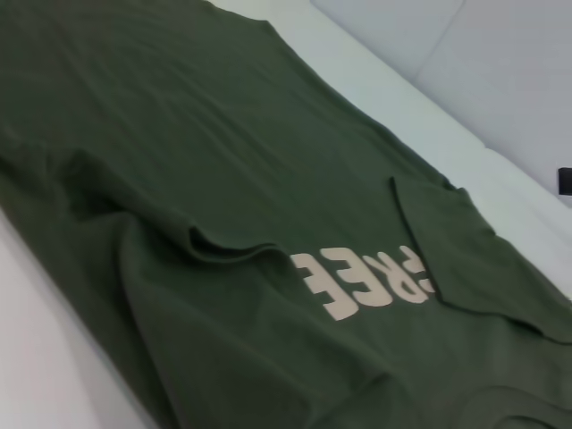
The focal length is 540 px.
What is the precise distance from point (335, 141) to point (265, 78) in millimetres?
116

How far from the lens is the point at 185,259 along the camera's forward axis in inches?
10.57

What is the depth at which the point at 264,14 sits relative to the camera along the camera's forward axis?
83.8 centimetres

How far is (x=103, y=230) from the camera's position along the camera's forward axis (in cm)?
25.4

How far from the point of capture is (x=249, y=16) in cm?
78.3

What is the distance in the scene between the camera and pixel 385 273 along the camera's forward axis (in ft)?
1.25

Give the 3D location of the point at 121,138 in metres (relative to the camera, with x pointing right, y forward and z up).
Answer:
(-0.104, 0.357, 0.052)

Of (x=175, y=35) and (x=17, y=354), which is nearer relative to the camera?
(x=17, y=354)

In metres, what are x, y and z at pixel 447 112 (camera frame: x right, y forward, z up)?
(0.291, 0.955, 0.185)

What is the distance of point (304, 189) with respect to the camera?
0.42 metres

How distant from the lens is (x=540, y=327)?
1.378 ft

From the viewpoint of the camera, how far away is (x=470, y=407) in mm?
306

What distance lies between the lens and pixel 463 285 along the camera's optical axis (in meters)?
0.42

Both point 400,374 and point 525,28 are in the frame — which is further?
point 525,28

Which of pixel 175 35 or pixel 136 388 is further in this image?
pixel 175 35

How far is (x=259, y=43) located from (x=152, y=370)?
0.55 metres

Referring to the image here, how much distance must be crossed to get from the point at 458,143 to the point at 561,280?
0.31 m

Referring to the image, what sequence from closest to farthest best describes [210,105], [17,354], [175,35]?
[17,354] < [210,105] < [175,35]

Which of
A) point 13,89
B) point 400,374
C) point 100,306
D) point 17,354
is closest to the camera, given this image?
point 17,354

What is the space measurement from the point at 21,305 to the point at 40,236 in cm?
3.9

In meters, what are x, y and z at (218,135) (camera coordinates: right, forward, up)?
(-0.048, 0.427, 0.065)

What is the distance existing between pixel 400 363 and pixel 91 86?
0.28 meters

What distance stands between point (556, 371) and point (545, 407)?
5.2 centimetres
